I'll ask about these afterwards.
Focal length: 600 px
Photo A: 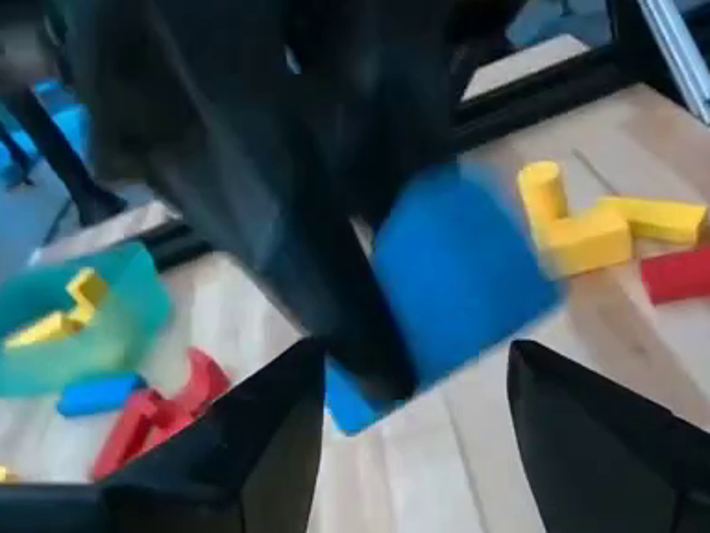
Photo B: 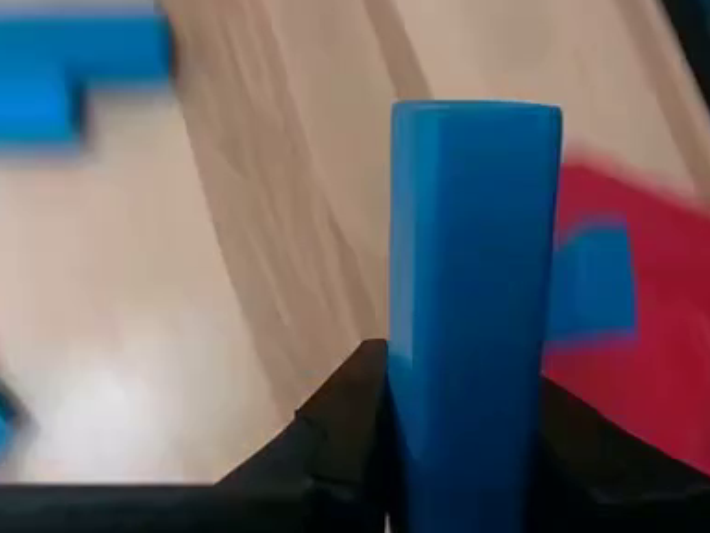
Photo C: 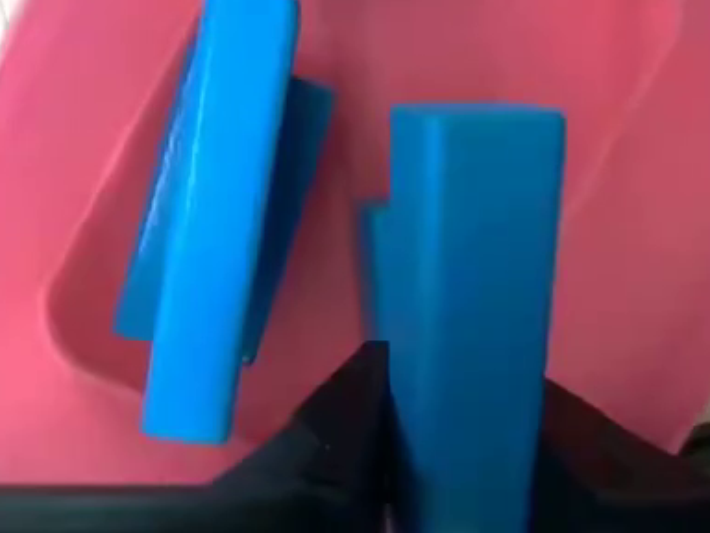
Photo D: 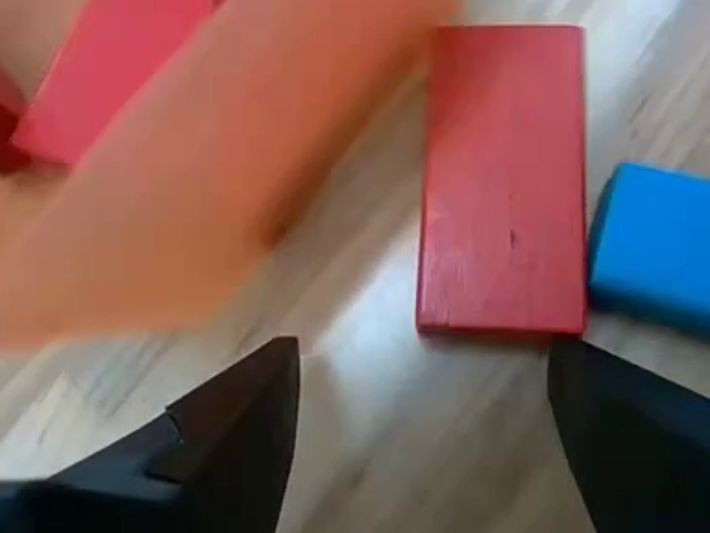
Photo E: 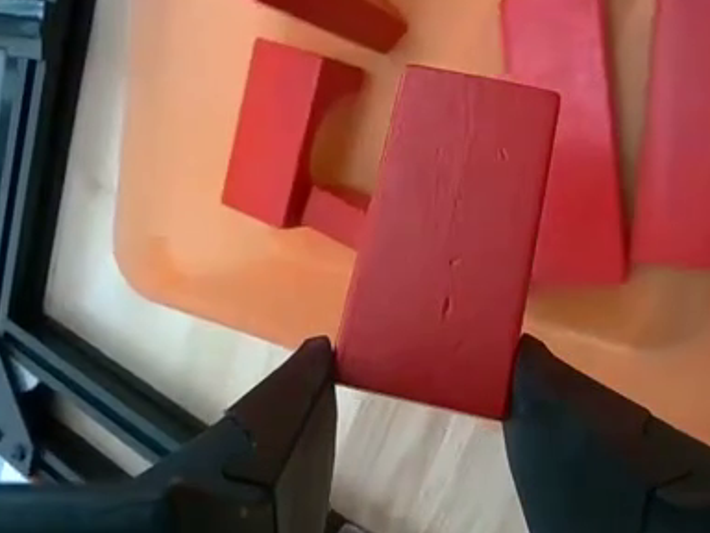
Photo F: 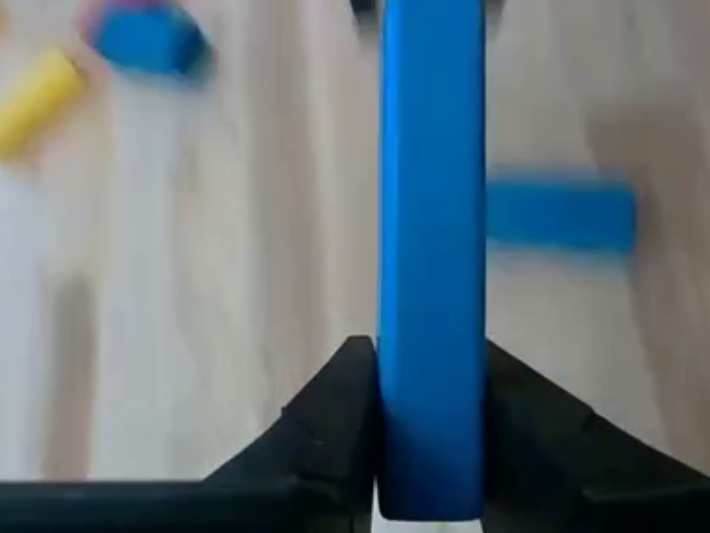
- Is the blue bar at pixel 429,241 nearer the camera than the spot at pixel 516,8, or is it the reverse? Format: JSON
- {"value": "blue bar at pixel 429,241"}
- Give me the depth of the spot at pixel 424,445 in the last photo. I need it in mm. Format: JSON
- {"value_mm": 81}
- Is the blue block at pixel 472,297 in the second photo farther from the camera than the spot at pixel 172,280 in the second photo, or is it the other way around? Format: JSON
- {"value": "spot at pixel 172,280 in the second photo"}
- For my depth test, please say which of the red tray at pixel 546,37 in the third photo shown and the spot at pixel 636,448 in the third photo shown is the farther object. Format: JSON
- {"value": "red tray at pixel 546,37 in the third photo shown"}
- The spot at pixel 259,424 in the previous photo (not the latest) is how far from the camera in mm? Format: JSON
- {"value_mm": 71}
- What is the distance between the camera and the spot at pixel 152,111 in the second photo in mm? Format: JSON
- {"value_mm": 245}
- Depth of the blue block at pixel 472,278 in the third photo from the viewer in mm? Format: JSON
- {"value_mm": 62}
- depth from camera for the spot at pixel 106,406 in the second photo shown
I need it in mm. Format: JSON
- {"value_mm": 220}
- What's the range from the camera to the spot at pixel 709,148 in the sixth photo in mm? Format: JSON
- {"value_mm": 261}
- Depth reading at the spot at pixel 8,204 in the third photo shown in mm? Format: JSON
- {"value_mm": 140}
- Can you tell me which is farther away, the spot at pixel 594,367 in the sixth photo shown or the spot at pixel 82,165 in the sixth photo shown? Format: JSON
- {"value": "spot at pixel 82,165 in the sixth photo shown"}
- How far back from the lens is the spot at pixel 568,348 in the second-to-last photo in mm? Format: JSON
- {"value_mm": 199}
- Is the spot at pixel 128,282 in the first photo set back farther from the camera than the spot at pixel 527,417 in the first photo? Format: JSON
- {"value": true}
